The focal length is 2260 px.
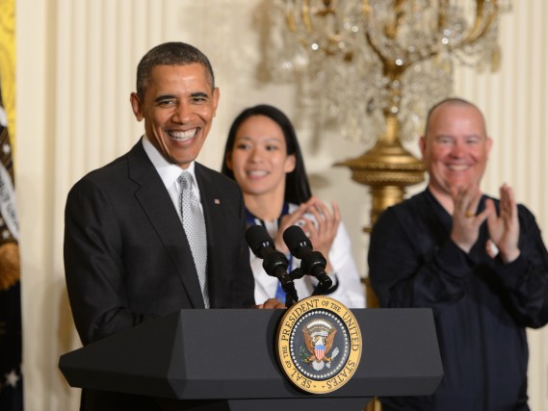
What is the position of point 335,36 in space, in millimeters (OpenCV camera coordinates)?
(258, -709, 9461)

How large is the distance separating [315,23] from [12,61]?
4.89 feet

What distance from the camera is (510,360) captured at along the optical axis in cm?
710

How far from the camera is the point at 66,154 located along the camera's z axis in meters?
9.61

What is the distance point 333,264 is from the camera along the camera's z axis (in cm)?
789

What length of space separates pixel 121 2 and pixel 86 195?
16.1 ft

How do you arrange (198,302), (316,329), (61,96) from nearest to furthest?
(316,329), (198,302), (61,96)

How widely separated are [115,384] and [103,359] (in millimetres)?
84

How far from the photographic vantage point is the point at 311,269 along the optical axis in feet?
14.3

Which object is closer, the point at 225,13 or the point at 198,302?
the point at 198,302

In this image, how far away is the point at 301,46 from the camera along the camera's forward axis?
9.62 meters

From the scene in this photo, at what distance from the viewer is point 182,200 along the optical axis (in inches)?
207

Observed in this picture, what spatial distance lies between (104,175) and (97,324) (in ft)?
1.47

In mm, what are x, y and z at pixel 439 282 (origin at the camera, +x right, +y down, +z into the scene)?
(507, 236, 6923)

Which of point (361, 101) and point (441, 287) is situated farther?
point (361, 101)

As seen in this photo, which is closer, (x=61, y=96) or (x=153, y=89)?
(x=153, y=89)

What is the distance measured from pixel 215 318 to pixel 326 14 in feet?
17.0

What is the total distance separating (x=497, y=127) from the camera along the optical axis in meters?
10.9

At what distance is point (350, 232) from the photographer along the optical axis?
10.6 meters

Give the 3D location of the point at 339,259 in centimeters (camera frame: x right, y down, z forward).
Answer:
(23, 19, 795)

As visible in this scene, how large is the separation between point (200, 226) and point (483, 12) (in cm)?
440

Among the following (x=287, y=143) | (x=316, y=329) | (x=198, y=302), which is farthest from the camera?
(x=287, y=143)

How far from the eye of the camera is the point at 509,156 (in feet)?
36.0
